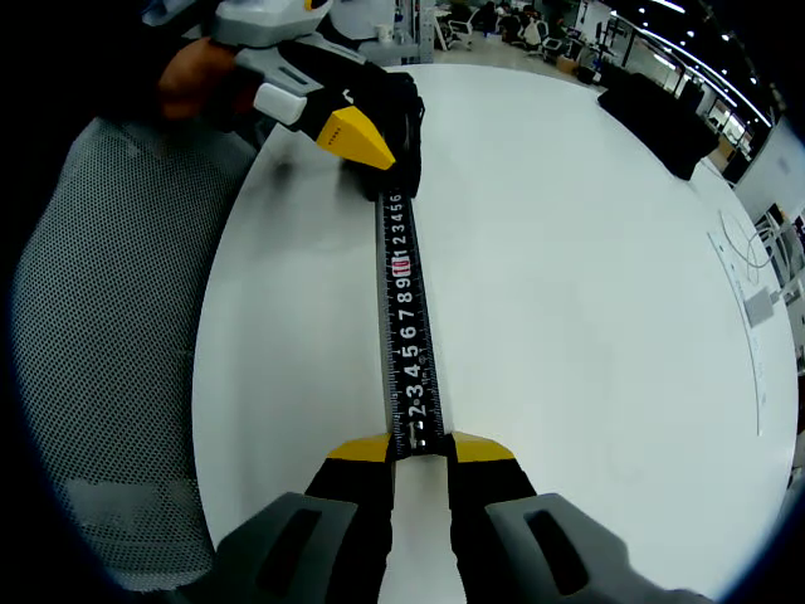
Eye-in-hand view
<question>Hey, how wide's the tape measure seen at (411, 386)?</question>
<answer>approximately 2.2 centimeters</answer>
